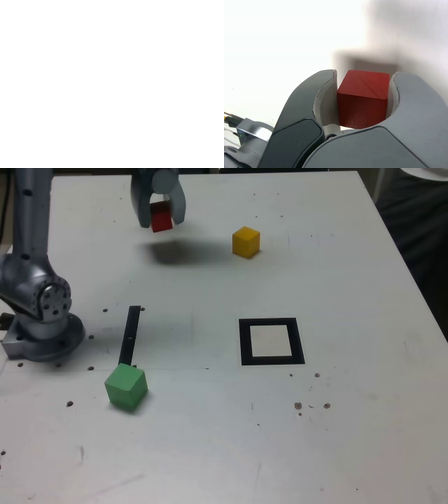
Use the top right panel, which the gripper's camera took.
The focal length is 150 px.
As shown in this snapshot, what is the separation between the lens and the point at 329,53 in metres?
0.195

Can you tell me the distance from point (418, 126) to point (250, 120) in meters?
0.368

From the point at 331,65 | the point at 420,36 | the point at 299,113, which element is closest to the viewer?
the point at 299,113

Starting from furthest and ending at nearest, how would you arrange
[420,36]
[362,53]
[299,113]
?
[362,53], [420,36], [299,113]

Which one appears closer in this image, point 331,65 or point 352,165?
point 352,165

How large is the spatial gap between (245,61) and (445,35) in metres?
0.280

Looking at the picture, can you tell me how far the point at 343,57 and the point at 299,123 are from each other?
0.440ft

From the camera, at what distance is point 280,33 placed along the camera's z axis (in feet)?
0.657

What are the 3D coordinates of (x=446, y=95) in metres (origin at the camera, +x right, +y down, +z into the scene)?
(0.137, 0.014, 0.180)

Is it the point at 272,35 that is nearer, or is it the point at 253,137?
the point at 272,35

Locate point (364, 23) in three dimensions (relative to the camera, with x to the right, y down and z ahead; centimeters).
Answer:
(3.2, -6.7, 16.3)

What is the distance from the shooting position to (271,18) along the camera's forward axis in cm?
19.1

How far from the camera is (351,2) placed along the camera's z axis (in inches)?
6.13

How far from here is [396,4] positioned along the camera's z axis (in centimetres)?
14.5

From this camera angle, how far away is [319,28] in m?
0.181

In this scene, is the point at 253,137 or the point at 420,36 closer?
the point at 420,36

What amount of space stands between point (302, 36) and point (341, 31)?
0.053m

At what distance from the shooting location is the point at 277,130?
7.1 cm

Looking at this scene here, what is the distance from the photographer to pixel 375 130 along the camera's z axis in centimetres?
6.1

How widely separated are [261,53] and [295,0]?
101mm

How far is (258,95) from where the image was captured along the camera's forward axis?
284mm

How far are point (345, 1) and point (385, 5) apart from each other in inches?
1.63

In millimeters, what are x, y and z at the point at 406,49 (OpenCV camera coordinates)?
(79, -39, 165)
